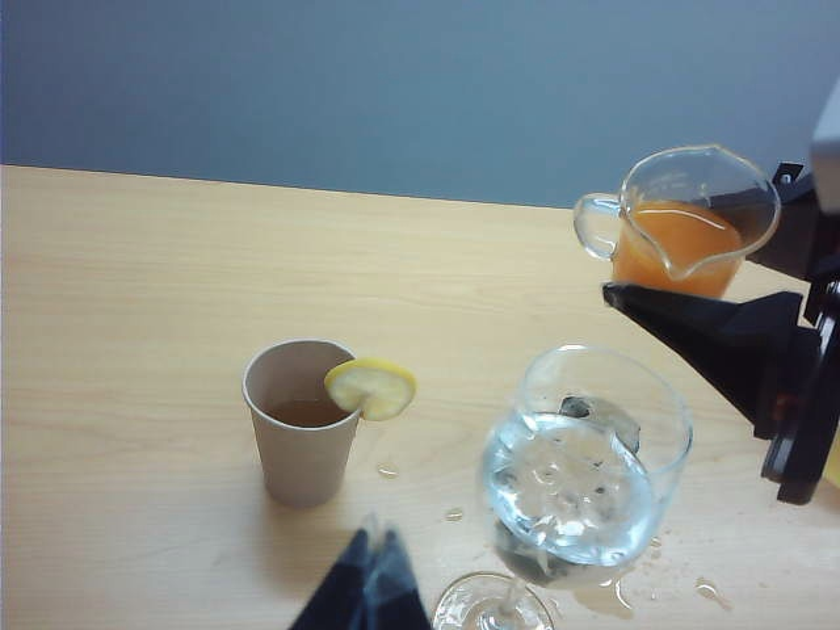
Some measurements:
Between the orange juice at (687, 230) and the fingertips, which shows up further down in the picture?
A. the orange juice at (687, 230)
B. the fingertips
B
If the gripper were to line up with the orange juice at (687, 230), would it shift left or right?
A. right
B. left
A
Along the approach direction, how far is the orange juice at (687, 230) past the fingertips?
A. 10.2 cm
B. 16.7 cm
B
